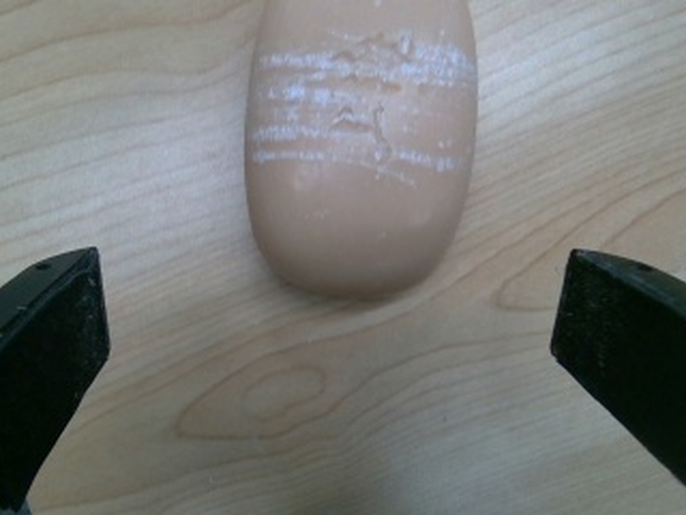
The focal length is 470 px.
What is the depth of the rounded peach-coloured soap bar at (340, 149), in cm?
11.4
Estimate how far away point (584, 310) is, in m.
0.09
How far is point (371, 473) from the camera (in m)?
0.13
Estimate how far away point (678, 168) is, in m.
0.13
